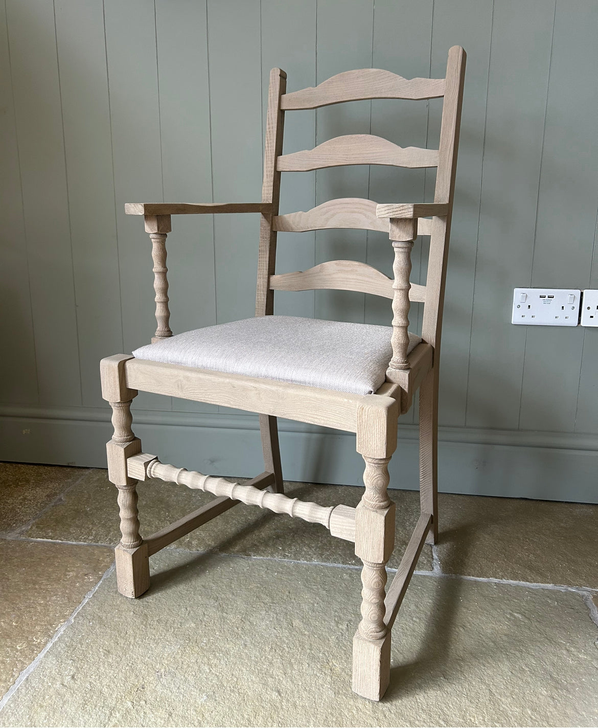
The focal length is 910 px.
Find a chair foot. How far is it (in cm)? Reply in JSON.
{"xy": [371, 665], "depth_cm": 133.8}
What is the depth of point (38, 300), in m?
2.050
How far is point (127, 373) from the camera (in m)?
1.474
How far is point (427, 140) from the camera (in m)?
1.808
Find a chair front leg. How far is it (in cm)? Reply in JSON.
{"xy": [372, 582], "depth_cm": 132.8}
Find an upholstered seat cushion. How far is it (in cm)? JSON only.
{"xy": [286, 351], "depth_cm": 139.0}
